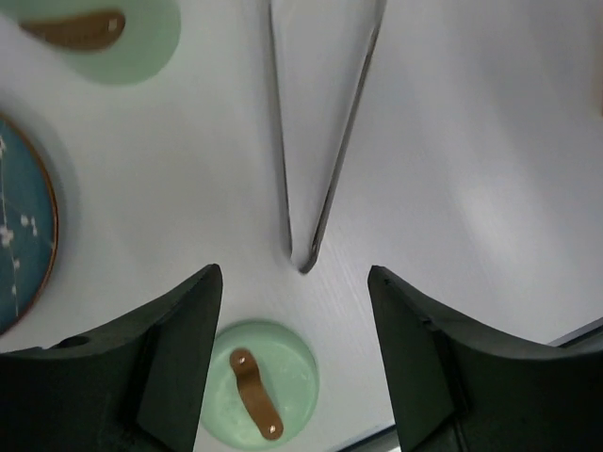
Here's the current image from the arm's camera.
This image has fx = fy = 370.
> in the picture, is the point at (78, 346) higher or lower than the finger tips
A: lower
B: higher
A
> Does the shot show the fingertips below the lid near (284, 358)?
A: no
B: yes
A
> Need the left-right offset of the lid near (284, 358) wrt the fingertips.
left 14 mm
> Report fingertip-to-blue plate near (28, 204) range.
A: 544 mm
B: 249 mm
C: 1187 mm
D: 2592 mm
B
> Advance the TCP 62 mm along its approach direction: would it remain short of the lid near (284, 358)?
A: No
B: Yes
A
